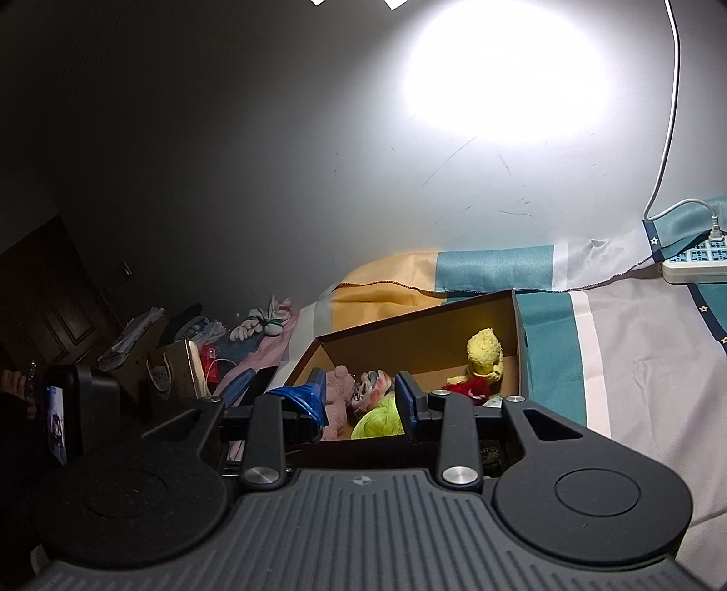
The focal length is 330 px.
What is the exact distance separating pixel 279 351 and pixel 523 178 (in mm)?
675

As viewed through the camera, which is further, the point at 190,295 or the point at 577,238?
the point at 190,295

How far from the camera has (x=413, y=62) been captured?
1.630 ft

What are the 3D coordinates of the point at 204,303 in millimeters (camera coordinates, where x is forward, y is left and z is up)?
(1211, 613, -33)

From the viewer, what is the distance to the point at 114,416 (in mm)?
126

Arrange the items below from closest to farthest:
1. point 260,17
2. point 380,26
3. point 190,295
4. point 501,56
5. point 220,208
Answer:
point 501,56 < point 380,26 < point 260,17 < point 220,208 < point 190,295

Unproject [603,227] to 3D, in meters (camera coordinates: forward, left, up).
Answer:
(0.494, -0.435, 0.123)

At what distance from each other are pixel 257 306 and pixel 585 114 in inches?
40.07

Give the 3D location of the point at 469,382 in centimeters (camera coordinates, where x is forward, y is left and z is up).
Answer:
(40.6, -13.4, -11.1)

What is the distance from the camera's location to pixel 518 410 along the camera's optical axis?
80 mm

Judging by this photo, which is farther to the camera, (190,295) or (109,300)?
(109,300)

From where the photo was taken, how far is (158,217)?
108.0 centimetres

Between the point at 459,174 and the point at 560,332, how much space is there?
0.33 meters

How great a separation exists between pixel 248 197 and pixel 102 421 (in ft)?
2.63

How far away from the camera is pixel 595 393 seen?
12.55 inches

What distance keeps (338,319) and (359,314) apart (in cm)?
4.4

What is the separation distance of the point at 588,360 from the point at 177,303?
1472 millimetres

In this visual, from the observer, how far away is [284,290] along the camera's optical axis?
96.1 cm

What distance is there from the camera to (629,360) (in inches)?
12.54

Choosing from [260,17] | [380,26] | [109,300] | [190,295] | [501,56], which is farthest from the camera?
[109,300]

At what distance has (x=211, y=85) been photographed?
27.04 inches

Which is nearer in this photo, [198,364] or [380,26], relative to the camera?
[380,26]

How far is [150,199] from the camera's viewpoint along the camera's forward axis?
104.8 cm
